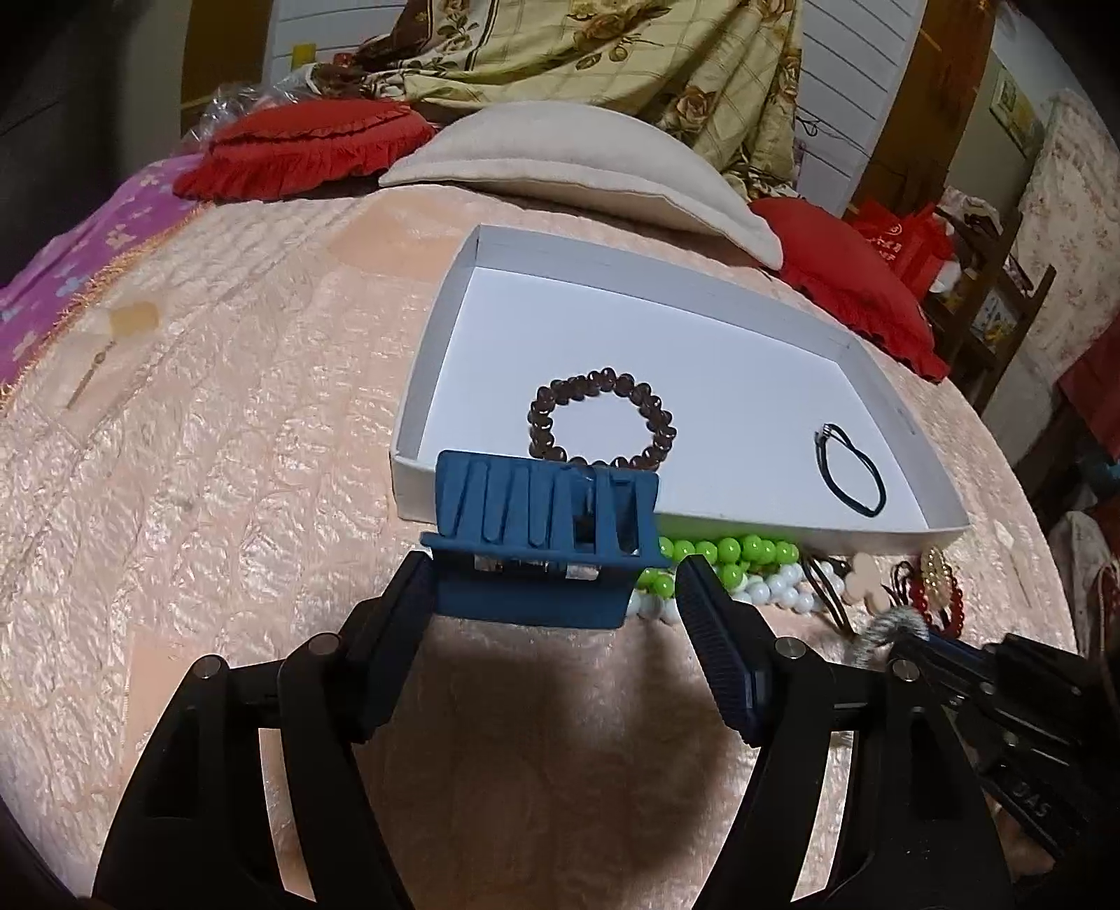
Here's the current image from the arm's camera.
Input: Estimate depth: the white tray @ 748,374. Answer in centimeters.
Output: 26.5 cm
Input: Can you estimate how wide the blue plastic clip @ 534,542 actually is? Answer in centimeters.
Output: 5.6 cm
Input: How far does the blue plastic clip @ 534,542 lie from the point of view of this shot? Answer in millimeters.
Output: 103 mm
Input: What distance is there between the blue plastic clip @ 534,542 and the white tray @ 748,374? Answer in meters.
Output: 0.224 m
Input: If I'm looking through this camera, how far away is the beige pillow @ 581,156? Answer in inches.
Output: 13.8 in
